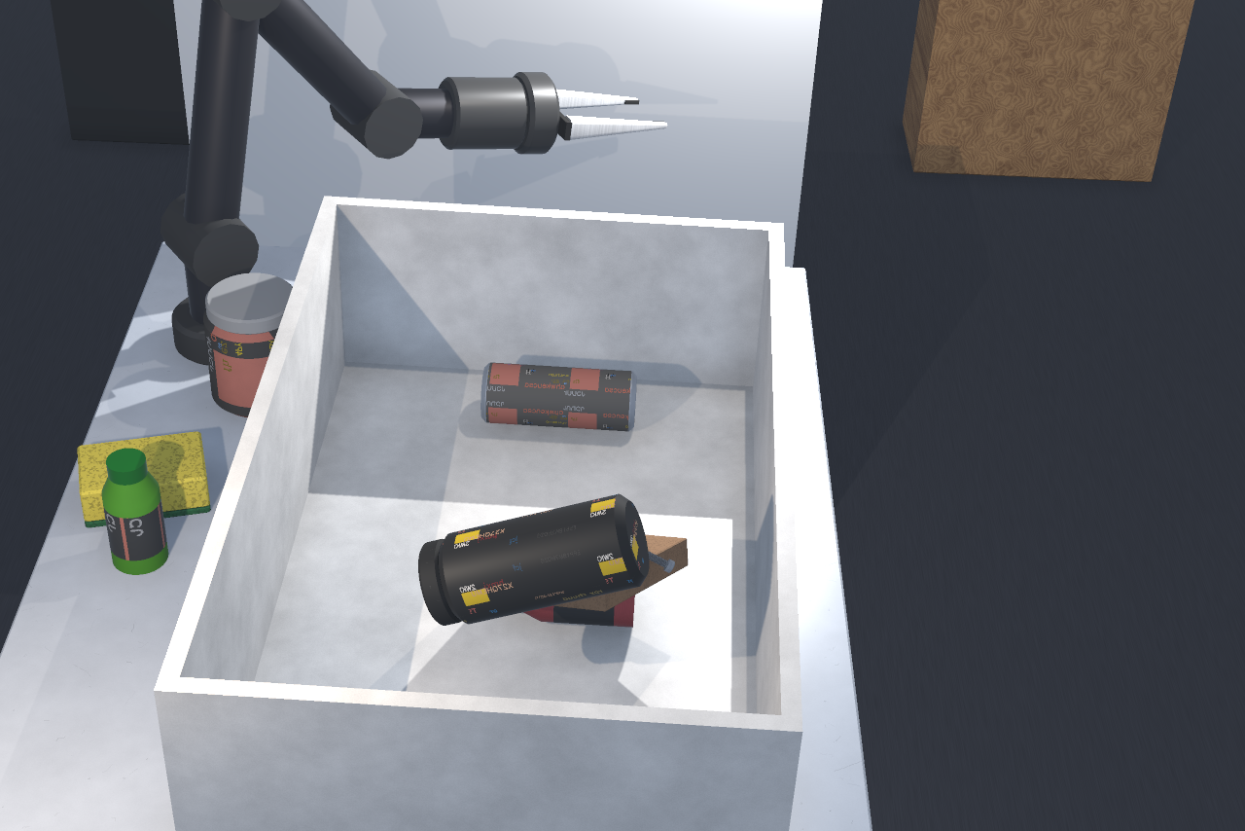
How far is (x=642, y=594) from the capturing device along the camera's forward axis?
1493mm

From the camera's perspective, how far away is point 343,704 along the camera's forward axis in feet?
3.801

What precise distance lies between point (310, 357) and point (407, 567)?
0.637 feet

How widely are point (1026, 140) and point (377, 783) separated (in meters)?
2.497

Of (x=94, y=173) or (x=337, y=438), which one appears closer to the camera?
(x=337, y=438)

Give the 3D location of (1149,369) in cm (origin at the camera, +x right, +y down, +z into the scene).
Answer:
(83.6, -7.3, 298.8)

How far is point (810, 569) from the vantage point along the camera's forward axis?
60.23 inches

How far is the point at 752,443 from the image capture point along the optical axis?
1.655m

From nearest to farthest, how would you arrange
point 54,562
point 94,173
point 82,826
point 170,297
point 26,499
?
point 82,826 → point 54,562 → point 170,297 → point 26,499 → point 94,173

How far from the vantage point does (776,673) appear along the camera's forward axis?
1.223 meters

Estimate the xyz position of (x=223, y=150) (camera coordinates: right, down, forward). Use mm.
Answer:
(-343, -227, 1615)

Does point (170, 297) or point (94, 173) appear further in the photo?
point (94, 173)

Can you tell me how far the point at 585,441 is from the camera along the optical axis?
5.406 feet

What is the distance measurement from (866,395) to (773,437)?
5.023 feet

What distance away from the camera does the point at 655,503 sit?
1.583 metres

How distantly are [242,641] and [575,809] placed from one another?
0.296 meters

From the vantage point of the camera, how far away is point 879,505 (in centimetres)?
269.0

